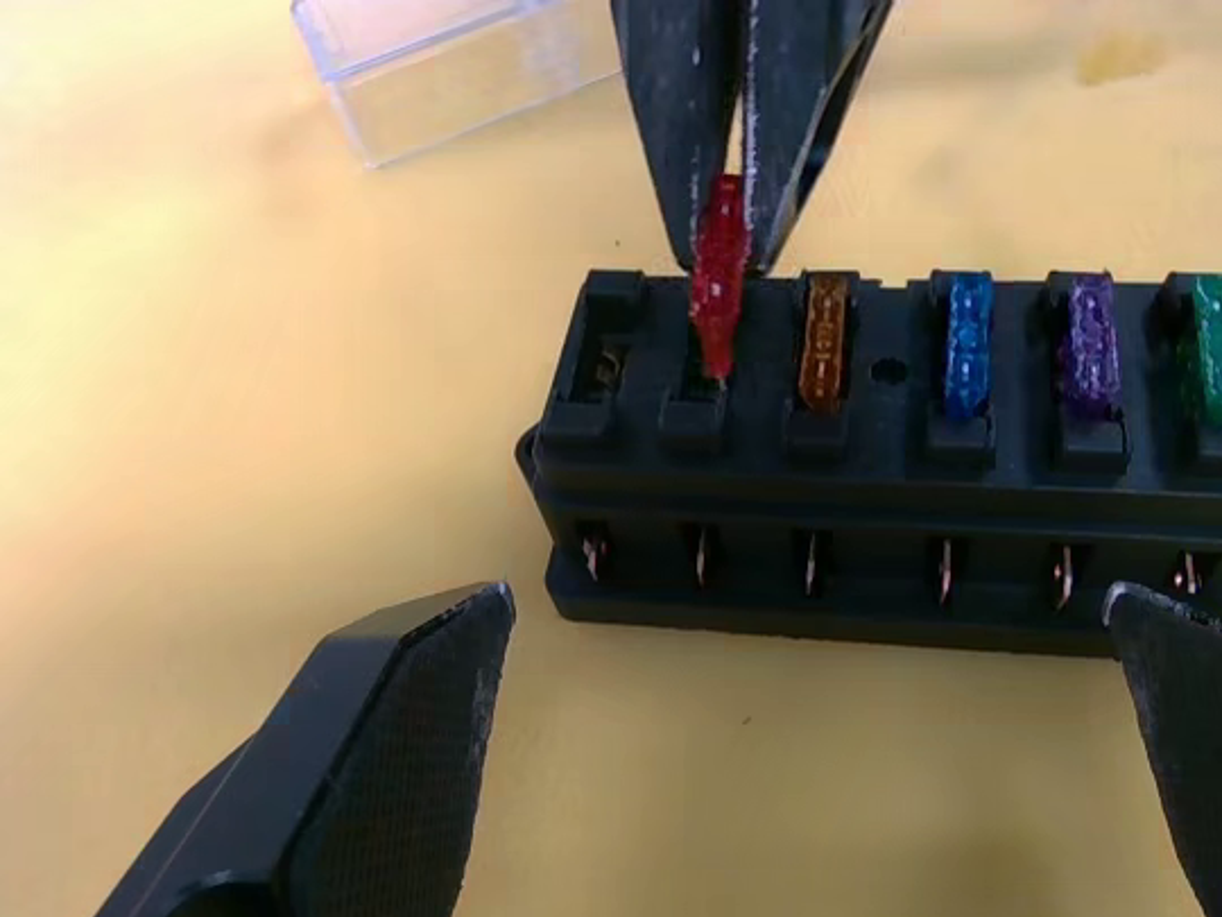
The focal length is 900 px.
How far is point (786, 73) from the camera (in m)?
0.089
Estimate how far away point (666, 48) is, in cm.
9.7
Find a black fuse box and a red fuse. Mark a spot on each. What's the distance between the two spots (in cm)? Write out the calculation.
Black fuse box: pixel (908, 490), depth: about 11.1 cm
Red fuse: pixel (716, 272), depth: about 10.7 cm
Difference across the image: about 3.5 cm
Depth difference = 11.1 - 10.7 = 0.4 cm
Distance = sqrt(difference across the image^2 + depth difference^2) = sqrt(3.5^2 + 0.4^2) = 3.5 cm
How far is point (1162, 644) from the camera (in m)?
0.091
